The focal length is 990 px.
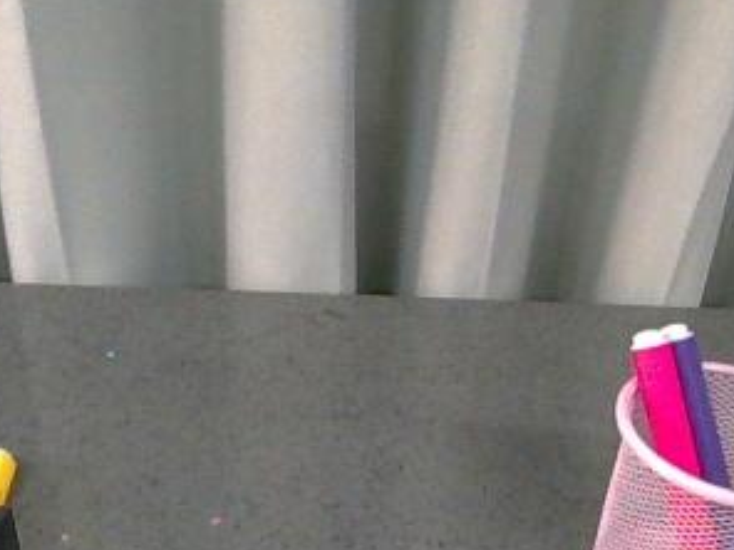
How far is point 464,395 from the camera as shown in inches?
22.63

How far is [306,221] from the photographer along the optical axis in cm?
64.3

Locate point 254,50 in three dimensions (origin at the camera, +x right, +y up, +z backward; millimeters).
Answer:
(-67, 132, -591)

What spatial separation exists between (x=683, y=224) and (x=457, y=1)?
8.08 inches

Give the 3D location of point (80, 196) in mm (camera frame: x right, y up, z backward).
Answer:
(-183, 50, -629)

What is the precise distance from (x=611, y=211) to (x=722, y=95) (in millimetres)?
110

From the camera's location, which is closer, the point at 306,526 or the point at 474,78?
the point at 306,526

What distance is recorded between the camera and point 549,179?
2.205 ft

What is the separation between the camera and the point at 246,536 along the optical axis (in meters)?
0.456

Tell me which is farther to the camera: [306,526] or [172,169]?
[172,169]

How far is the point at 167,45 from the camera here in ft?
2.030

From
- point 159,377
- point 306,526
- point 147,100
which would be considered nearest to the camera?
point 306,526

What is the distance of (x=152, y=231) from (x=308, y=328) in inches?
5.14

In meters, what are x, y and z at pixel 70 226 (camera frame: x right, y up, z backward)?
(-0.192, 0.031, -0.635)

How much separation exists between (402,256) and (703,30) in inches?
9.40

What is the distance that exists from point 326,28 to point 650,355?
0.964 feet

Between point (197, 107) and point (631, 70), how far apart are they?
276 millimetres

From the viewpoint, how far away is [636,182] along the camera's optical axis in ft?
2.143

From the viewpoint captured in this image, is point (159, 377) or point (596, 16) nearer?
point (159, 377)

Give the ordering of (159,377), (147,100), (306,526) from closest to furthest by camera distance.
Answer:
(306,526) < (159,377) < (147,100)

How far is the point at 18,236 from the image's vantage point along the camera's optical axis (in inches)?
25.68

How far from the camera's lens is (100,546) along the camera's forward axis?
443 millimetres

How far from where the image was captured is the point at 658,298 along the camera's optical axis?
685mm
